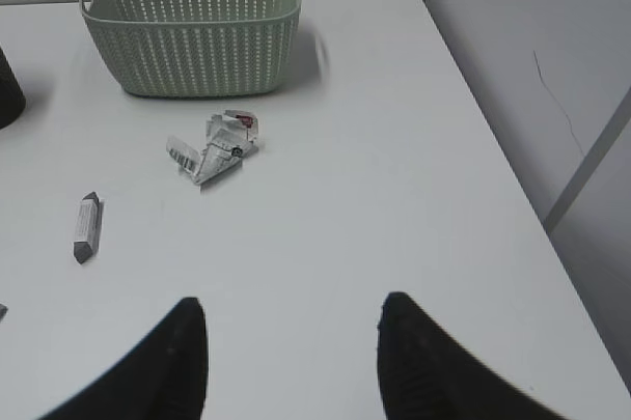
Do I correct left or right to get aligned with the basket at (189,47)? left
Tell me how far the end effector's fingertips are from the waste paper at (214,146). In m, please. Leave out the unit. 0.349
In the gripper frame, how far must I translate up or down so I'm aligned with the basket at (189,47), in m? up by 0.033
